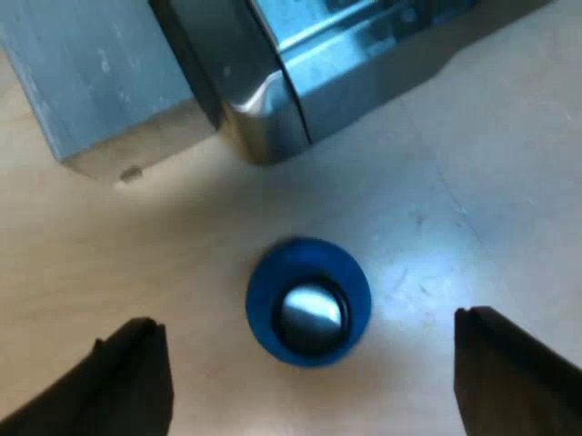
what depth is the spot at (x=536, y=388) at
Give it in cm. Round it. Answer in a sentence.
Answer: From the viewpoint of this photo, the spot at (x=536, y=388) is 8 centimeters away.
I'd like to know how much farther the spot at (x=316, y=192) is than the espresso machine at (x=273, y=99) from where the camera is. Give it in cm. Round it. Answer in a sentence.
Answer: Along the depth axis, the spot at (x=316, y=192) lies beyond the espresso machine at (x=273, y=99) by 5 centimeters.
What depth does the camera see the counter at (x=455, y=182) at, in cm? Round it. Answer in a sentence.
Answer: The camera depth at the counter at (x=455, y=182) is 24 centimeters.
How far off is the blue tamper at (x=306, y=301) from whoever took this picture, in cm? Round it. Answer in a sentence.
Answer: The blue tamper at (x=306, y=301) lies at roughly 21 centimeters from the camera.
